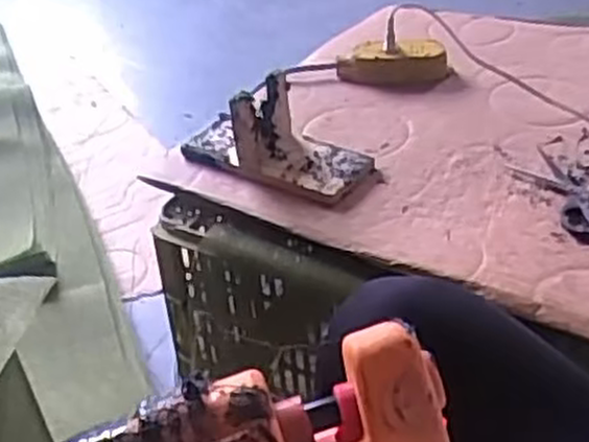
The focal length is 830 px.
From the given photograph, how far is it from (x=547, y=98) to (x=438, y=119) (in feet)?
0.438

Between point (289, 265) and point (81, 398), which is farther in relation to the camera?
point (81, 398)

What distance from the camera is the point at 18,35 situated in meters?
2.074

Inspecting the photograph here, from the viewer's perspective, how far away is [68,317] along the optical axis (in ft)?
3.769

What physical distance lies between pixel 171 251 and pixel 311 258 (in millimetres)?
171

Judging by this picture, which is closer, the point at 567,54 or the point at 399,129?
the point at 399,129

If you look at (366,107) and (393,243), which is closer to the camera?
(393,243)

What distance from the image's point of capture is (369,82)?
39.34 inches

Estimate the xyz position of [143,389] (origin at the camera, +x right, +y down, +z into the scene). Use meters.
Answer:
(-0.188, 0.211, 1.047)

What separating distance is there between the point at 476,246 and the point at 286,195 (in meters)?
0.194

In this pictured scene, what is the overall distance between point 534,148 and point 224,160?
12.85 inches

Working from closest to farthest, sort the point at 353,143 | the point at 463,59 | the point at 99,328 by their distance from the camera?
the point at 353,143, the point at 463,59, the point at 99,328

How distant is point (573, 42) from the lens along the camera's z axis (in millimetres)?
1052

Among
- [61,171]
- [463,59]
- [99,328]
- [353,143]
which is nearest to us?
[353,143]

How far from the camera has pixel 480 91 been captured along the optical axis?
0.981 m

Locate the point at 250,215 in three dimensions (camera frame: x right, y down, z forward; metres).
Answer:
(-0.044, -0.005, 0.835)

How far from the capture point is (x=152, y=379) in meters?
1.069

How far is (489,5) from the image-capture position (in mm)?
2292

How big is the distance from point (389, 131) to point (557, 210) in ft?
0.715

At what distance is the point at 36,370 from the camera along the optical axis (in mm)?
1065

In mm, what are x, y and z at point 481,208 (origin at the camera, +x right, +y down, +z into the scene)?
(180, -12, 796)

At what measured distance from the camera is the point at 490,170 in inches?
33.30
